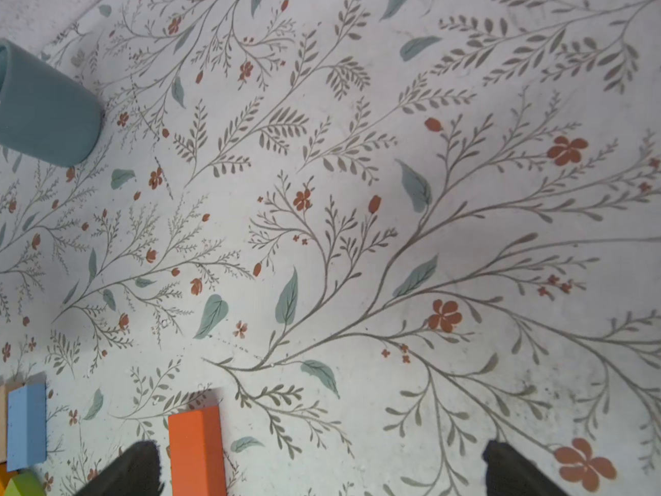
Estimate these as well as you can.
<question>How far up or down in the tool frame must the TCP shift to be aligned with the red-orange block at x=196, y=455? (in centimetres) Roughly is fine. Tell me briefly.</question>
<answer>Go 10 centimeters down.</answer>
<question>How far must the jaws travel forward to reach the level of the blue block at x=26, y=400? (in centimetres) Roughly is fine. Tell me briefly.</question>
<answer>The blue block at x=26, y=400 is 15 centimeters ahead.</answer>
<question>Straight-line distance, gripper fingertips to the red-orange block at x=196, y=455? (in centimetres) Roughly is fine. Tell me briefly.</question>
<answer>roughly 14 centimeters</answer>
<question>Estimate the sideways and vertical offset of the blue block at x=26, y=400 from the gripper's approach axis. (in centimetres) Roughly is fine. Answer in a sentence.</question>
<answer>The gripper should go 25 centimeters to the left and 13 centimeters down.</answer>
